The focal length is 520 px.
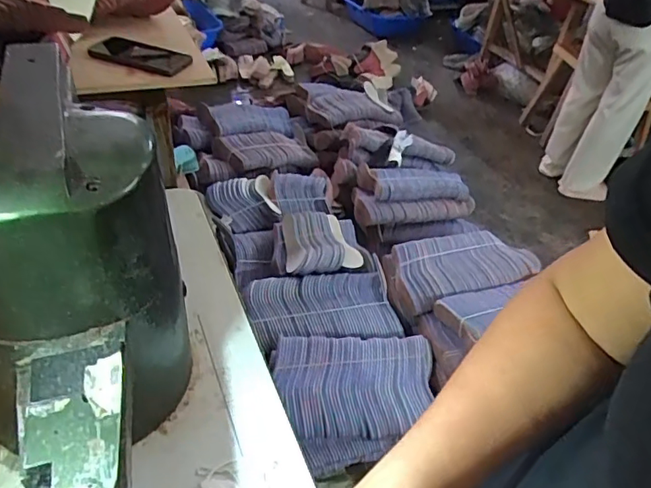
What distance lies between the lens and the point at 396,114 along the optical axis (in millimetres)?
2320

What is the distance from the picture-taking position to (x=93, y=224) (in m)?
0.41

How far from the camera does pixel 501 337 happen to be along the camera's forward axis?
38.1cm

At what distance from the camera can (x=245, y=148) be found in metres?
2.03

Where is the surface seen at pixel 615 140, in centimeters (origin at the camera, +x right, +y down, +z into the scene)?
(128.3, -45.7, 231.6)

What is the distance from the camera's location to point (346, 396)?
1.23 m

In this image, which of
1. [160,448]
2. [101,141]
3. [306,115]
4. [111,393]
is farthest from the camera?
[306,115]

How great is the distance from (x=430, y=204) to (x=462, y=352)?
0.62 m

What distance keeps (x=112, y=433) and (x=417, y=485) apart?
0.23 meters

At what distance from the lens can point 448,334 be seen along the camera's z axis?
1.36 meters

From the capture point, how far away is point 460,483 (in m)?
0.34

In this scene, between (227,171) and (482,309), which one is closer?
(482,309)

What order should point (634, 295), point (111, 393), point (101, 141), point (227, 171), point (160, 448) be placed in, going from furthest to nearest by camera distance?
1. point (227, 171)
2. point (160, 448)
3. point (101, 141)
4. point (111, 393)
5. point (634, 295)

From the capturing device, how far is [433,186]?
5.910ft

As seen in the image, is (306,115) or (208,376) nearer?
(208,376)

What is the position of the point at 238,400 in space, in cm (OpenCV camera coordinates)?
(-10.5, 18.9, 63.3)

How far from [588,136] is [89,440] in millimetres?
2472

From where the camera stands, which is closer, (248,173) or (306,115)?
(248,173)

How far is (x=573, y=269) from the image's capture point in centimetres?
37.2

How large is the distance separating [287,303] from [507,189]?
145.1 centimetres

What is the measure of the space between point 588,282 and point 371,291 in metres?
1.12

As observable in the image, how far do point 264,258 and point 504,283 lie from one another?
2.316 feet

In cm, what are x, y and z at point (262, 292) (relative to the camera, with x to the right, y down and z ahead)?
(-17.4, 13.3, 144.3)
